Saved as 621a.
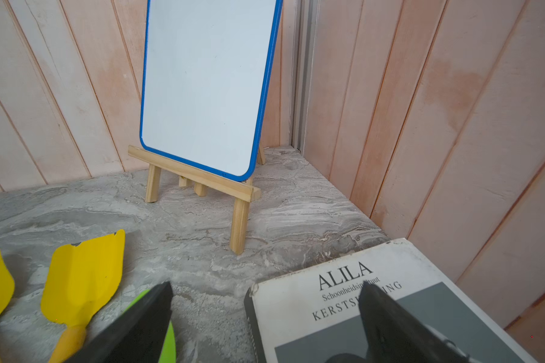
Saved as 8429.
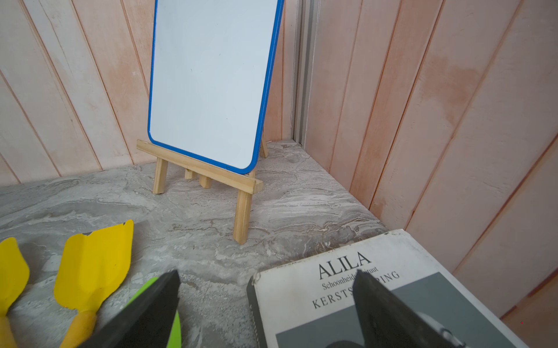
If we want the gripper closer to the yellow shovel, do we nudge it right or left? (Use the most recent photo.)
left
